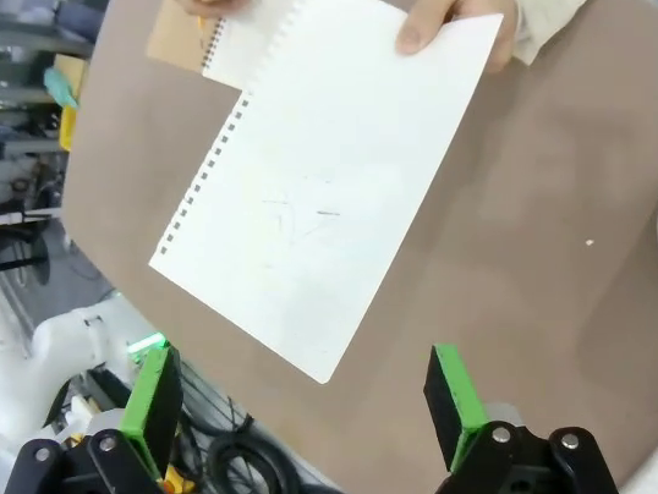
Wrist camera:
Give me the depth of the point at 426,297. 0.398 m
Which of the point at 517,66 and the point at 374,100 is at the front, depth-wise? the point at 374,100
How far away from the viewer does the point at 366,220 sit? 0.215 m
